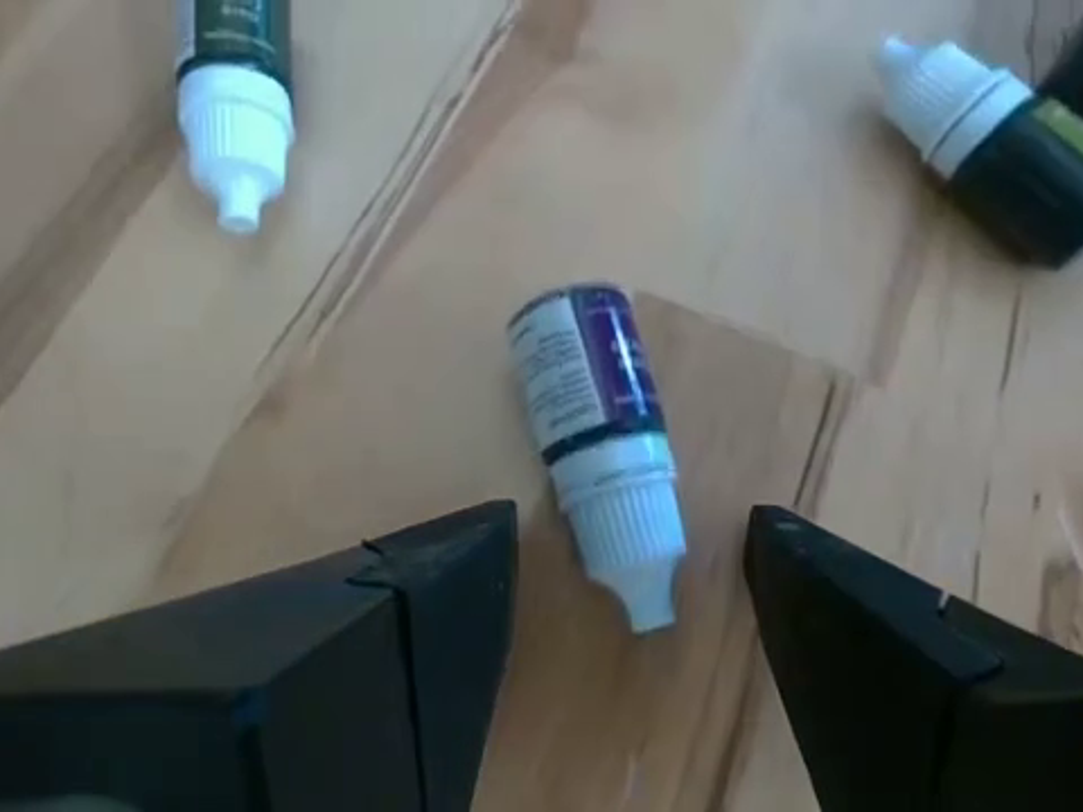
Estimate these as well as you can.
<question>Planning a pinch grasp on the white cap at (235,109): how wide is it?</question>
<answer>roughly 1.5 centimetres</answer>
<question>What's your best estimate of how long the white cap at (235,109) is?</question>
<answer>roughly 2.7 centimetres</answer>
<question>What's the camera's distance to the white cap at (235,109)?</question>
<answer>roughly 11.8 centimetres</answer>
